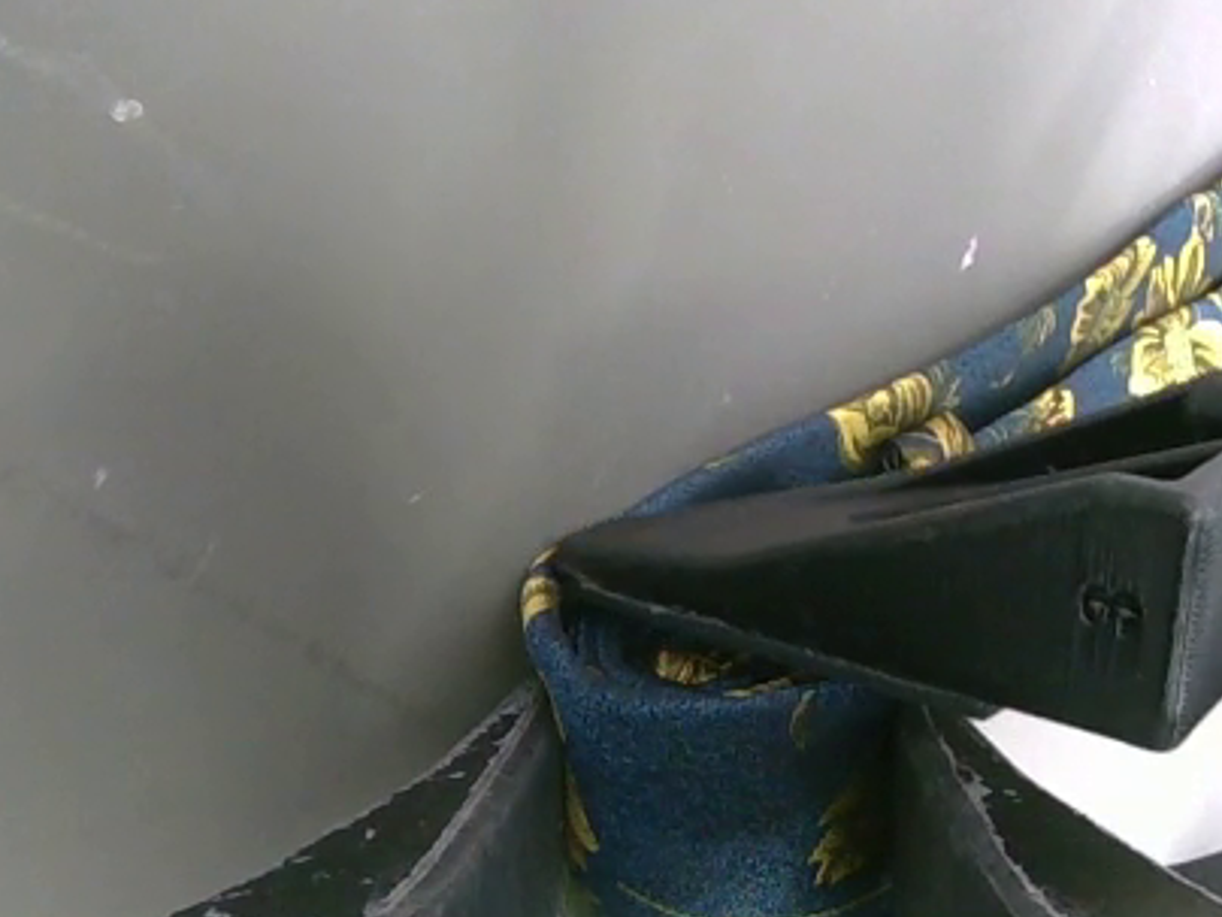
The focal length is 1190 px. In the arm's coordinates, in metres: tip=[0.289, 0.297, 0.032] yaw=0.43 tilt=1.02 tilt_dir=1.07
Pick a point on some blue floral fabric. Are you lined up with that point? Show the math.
Blue floral fabric: at (727, 812)
Going straight down, the gripper lands at: (726, 694)
Offset right in the image ≈ -0.019 m
Offset up in the image ≈ -0.001 m
Image right, in the arm's axes = (cos(yaw), sin(yaw)) = (cos(0.43), sin(0.43)) = (0.909, 0.417)
Image up, in the arm's axes = (-sin(yaw), cos(yaw)) = (-0.417, 0.909)
Move = offset right × image right + offset up × image up = -0.019 × (0.909, 0.417) + (-0.001) × (-0.417, 0.909) = (-0.017, -0.009) m
Goal = tip + move = (0.289, 0.297) + (-0.017, -0.009) = (0.272, 0.288) m
Distance to move = √((-0.017)² + (-0.009)²) = 0.019 m
Lined up (within 0.02 m)? 0.019 < 0.02, so yes
